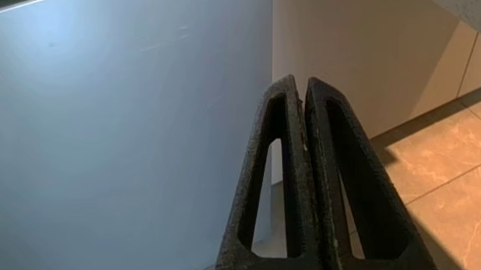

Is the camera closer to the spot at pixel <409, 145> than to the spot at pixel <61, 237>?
No.
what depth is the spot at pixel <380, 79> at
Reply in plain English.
Maybe 123.8 cm.
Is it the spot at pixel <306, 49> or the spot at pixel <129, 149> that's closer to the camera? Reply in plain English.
Should be the spot at pixel <129, 149>.
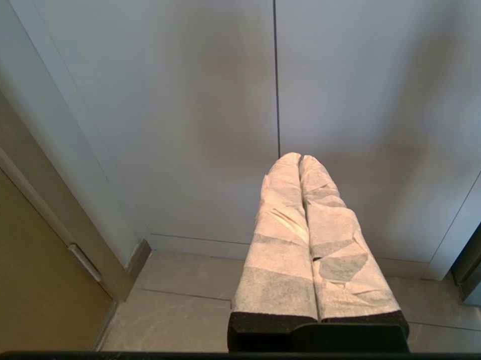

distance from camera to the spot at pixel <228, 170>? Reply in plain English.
Roughly 86.8 cm.
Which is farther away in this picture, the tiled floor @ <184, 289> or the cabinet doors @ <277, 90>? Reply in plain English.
That's the tiled floor.
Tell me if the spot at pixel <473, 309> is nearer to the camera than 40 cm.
No.
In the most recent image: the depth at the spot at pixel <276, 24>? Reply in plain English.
Approximately 58.0 cm.
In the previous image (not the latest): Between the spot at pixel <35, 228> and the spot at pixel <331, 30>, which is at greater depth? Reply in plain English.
The more distant is the spot at pixel <331, 30>.
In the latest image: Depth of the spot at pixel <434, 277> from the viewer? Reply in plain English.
102.0 cm from the camera.
